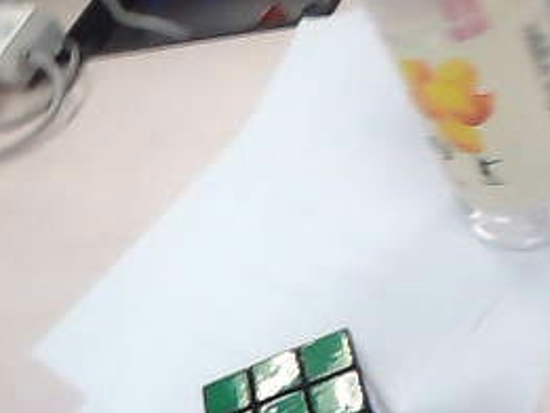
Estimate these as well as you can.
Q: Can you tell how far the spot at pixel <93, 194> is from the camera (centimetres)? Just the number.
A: 58.1
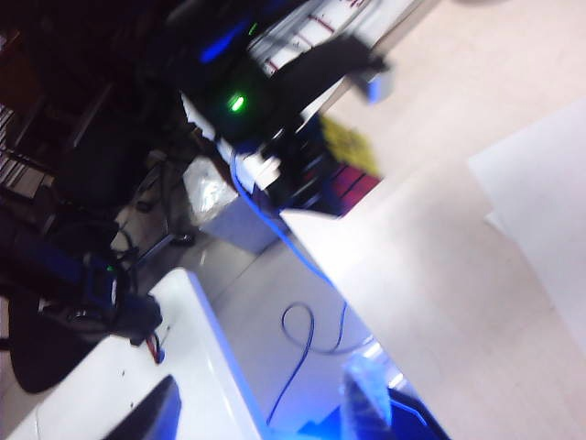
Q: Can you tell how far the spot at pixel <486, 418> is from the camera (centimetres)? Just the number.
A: 32.5
